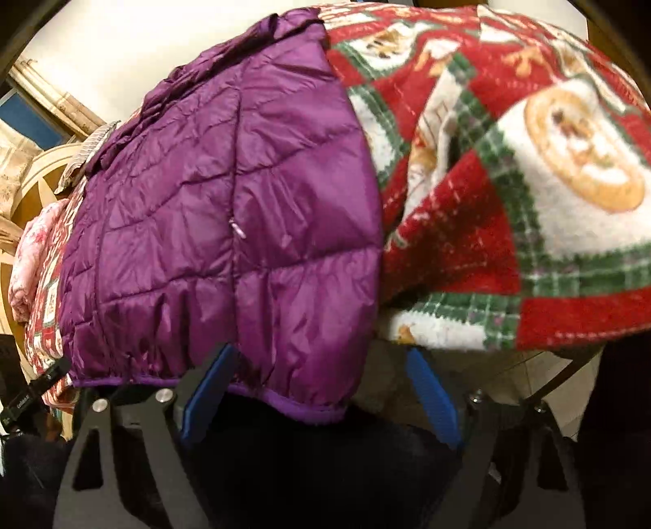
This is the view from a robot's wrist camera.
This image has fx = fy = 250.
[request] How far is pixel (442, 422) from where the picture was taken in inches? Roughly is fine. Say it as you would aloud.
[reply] three inches
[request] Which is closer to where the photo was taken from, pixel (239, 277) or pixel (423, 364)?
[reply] pixel (423, 364)
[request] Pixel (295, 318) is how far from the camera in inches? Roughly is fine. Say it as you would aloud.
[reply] four inches
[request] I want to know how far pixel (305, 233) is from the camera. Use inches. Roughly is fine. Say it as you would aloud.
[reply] four inches
